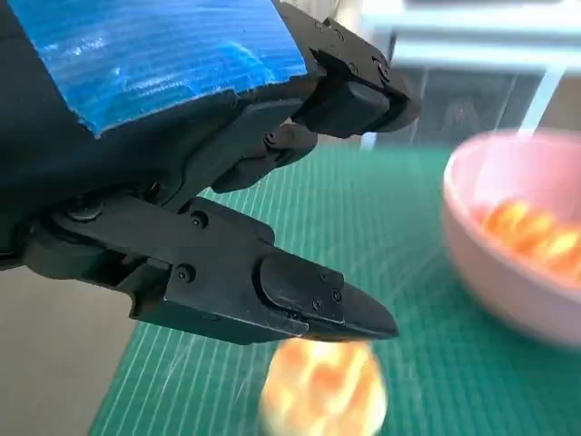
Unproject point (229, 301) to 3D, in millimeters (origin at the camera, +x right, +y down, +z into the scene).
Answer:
(-13, 17, 77)

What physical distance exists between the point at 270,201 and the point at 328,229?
0.078m

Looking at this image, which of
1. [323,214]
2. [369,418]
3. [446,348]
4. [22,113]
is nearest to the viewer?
[22,113]

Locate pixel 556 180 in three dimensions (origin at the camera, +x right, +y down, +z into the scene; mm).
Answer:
(250, -37, 329)

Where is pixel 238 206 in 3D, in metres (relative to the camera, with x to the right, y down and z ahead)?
(-0.057, -0.015, 0.397)

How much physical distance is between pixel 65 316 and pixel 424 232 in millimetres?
335

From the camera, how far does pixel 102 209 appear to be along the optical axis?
0.064 meters

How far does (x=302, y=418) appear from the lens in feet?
0.618

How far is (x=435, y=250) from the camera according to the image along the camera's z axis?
0.344 m

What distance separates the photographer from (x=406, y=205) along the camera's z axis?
39.5cm

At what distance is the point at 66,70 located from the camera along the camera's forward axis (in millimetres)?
52

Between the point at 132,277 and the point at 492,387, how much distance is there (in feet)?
0.867

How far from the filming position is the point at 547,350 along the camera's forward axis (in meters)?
0.264

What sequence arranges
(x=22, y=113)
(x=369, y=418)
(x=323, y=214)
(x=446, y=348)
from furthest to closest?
(x=323, y=214), (x=446, y=348), (x=369, y=418), (x=22, y=113)

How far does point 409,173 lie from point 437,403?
280mm

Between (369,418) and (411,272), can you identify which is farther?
(411,272)

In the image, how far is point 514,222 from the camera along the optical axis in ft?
0.954

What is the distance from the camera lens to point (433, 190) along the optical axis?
1.366 feet

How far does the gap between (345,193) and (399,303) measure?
156mm

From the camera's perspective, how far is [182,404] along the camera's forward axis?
9.28 inches

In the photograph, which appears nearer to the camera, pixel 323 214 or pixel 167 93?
pixel 167 93

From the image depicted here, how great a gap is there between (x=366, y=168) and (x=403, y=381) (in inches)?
10.72

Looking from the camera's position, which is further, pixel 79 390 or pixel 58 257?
pixel 79 390
